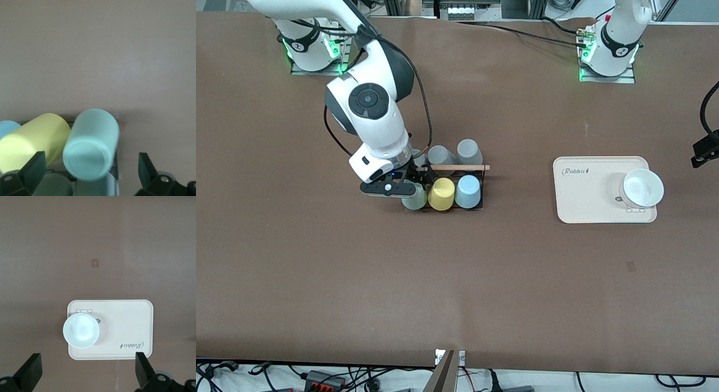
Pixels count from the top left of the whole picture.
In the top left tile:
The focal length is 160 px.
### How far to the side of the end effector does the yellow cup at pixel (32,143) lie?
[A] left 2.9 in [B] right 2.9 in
A

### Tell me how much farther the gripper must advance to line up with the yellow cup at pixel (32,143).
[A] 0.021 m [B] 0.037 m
A

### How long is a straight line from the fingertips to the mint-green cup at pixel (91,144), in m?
0.015 m

